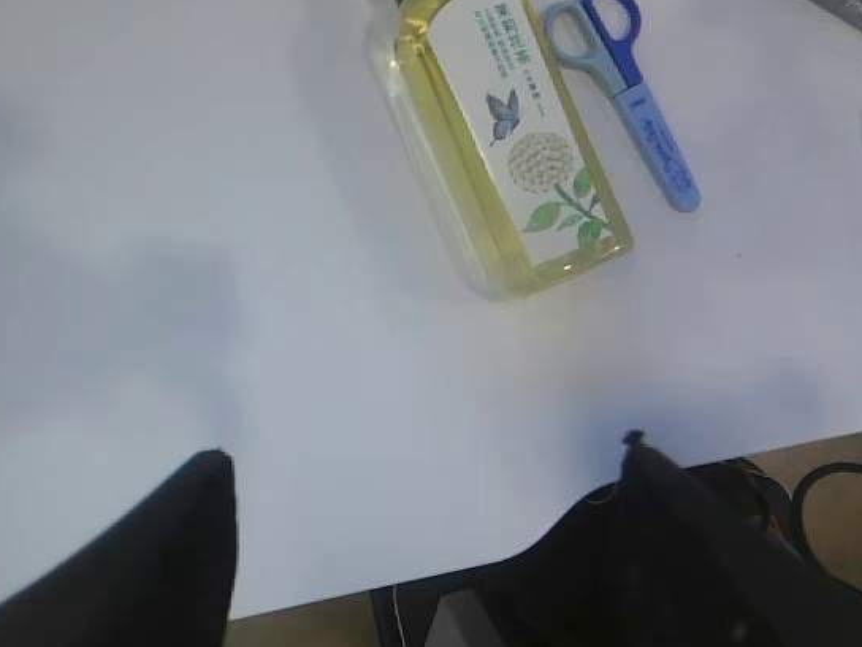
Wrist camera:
<question>What distance along the pointing axis separates the jaws from the scissors? A rough figure will do.</question>
<answer>0.31 metres</answer>
<question>How far forward until the jaws are level with the bottle? A rough figure will do.</question>
<answer>0.22 metres</answer>
<question>Quick one: in the hand's frame, is the scissors up or down from the tool line, and how far? A rough figure will do.</question>
<answer>0.04 metres up</answer>
<question>how much do we shift the wrist sideways to center the fingers on the bottle
A rough figure will do.</question>
<answer>0.04 metres to the right</answer>
